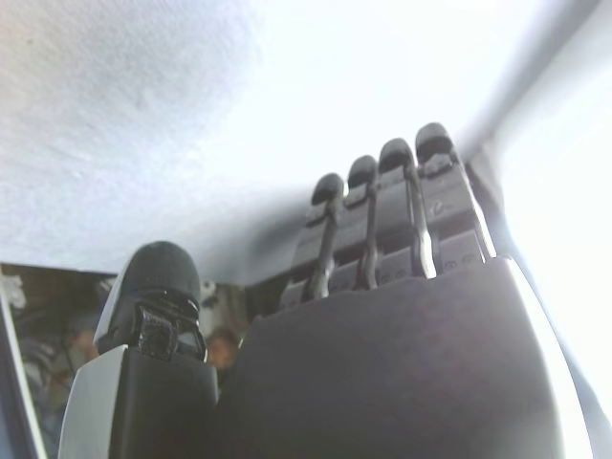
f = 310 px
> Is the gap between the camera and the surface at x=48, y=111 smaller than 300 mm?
yes
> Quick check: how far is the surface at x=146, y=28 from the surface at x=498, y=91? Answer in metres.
0.389 m
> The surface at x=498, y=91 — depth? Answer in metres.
0.386 m
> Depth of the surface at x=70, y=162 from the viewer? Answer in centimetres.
21.8 cm
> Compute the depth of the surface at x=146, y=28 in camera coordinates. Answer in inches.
6.1 in
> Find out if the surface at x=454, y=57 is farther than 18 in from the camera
no
